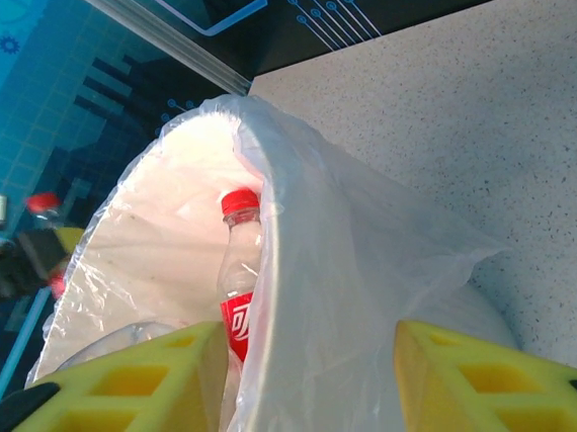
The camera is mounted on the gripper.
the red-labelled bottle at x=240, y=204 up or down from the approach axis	down
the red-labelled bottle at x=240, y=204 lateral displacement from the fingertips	0.053 m left
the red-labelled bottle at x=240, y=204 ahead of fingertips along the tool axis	0.212 m
